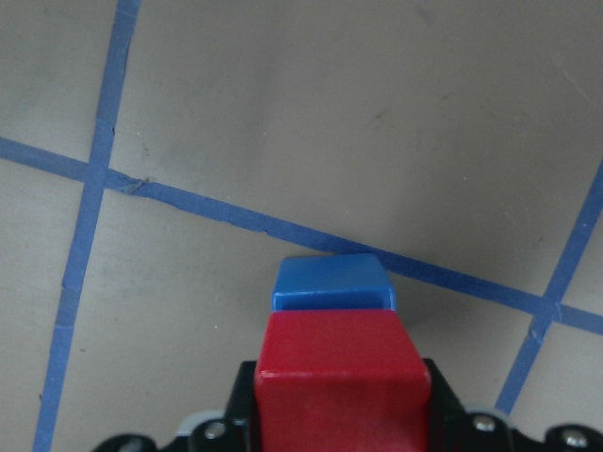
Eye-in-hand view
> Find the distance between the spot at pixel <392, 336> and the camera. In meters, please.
Close to 0.147 m.
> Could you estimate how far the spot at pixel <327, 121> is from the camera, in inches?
Roughly 8.2 in from the viewpoint.
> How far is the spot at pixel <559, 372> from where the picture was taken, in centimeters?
23.2 cm, roughly.
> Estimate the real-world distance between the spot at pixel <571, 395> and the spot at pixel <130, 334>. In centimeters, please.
They're about 24.0 cm apart.
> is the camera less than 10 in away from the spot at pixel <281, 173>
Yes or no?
Yes.
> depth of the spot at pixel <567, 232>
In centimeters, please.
Somewhere near 21.7 cm.
